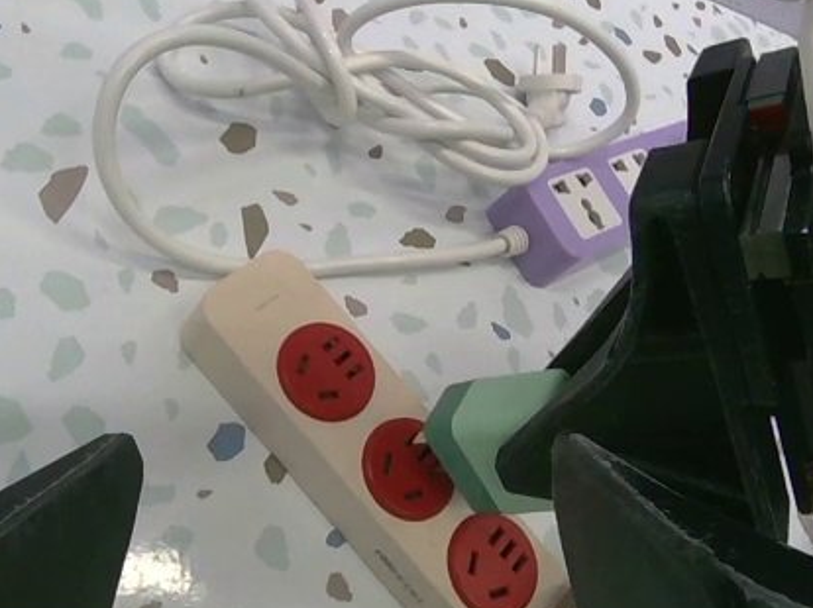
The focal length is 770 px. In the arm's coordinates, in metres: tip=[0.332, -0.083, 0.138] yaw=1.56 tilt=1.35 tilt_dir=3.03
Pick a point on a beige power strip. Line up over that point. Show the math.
Beige power strip: pixel (270, 338)
Spot straight below the gripper: (193, 565)
Error right in the picture ≈ 0.011 m
Error up in the picture ≈ 0.072 m
Picture right, in the arm's axes = (cos(yaw), sin(yaw)) = (cos(1.56), sin(1.56)) = (0.011, 1.000)
Picture up, in the arm's axes = (-sin(yaw), cos(yaw)) = (-1.000, 0.011)
Move = error right * picture right + error up * picture up = 0.011 * (0.011, 1.000) + 0.072 * (-1.000, 0.011) = (-0.072, 0.012) m
Goal = tip + move = (0.332, -0.083) + (-0.072, 0.012) = (0.260, -0.071) m
Length of the move = sqrt((-0.072)^2 + 0.012^2) = 0.073 m
Lined up already (within 0.02 m)? 0.073 >= 0.02, so no
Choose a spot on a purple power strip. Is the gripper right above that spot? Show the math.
Purple power strip: pixel (572, 212)
Spot straight below the gripper: (193, 565)
Error right in the picture ≈ 0.152 m
Error up in the picture ≈ 0.169 m
Picture right, in the arm's axes = (cos(yaw), sin(yaw)) = (cos(1.56), sin(1.56)) = (0.011, 1.000)
Picture up, in the arm's axes = (-sin(yaw), cos(yaw)) = (-1.000, 0.011)
Move = error right * picture right + error up * picture up = 0.152 * (0.011, 1.000) + 0.169 * (-1.000, 0.011) = (-0.167, 0.154) m
Goal = tip + move = (0.332, -0.083) + (-0.167, 0.154) = (0.165, 0.071) m
Length of the move = sqrt((-0.167)^2 + 0.154^2) = 0.227 m
Lined up (within 0.02 m)? 0.227 >= 0.02, so no
